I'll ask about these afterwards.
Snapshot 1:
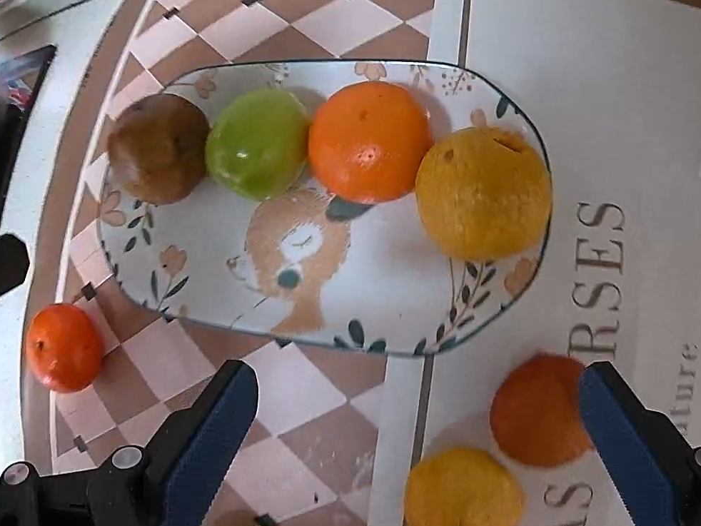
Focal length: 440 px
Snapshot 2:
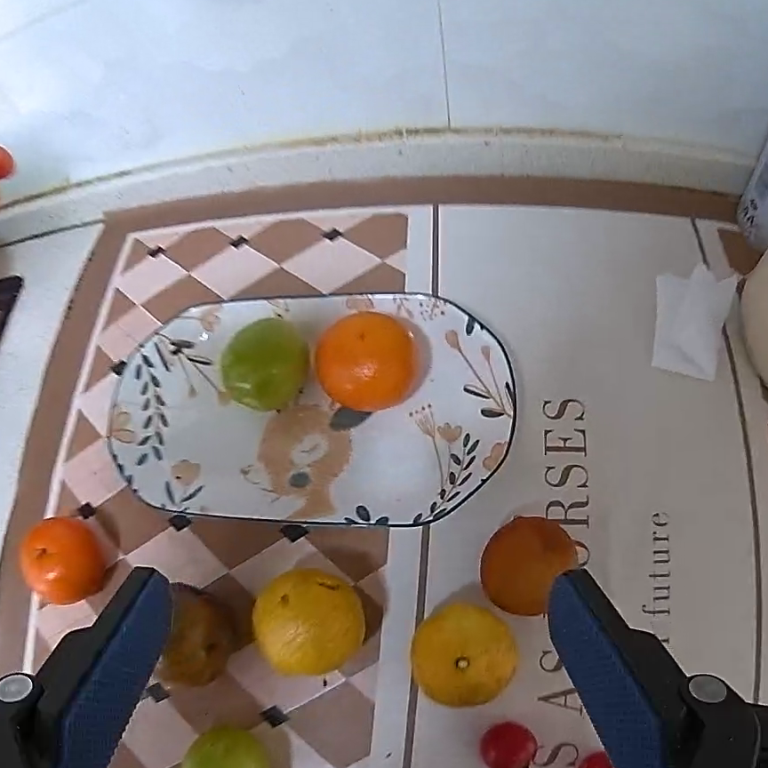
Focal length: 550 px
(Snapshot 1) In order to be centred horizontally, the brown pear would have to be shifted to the right.
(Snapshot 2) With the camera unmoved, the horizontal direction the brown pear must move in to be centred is right.
